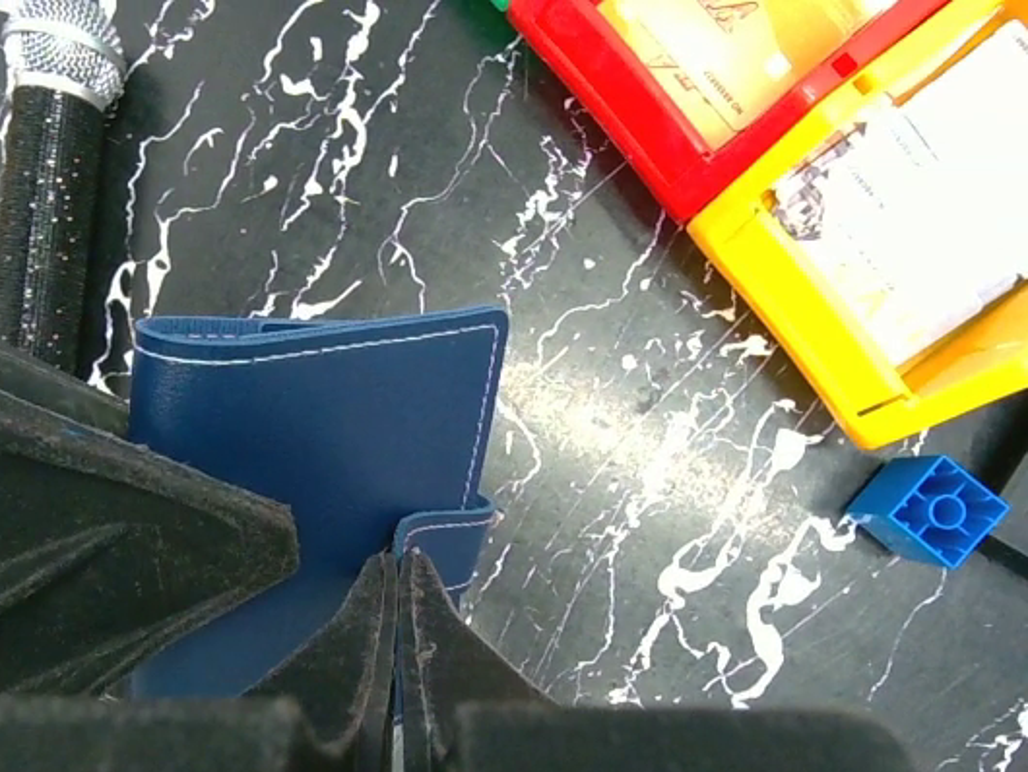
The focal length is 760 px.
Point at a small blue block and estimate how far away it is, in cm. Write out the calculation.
Position in the image: (922, 505)
Edge pixels: (893, 550), (961, 470)
Size in the image = sqrt((961 - 893)^2 + (550 - 470)^2) = 105 px
True size: about 4.2 cm
Distance from the camera = focal length * true size / size in the image = 760 * 4.2 / 105 = 30.4 cm
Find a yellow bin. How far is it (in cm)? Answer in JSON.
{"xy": [879, 402], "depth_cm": 29.7}
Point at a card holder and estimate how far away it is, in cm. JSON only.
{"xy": [353, 421], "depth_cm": 13.7}
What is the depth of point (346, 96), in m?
0.360
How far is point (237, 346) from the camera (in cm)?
11.6
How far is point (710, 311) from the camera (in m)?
0.342
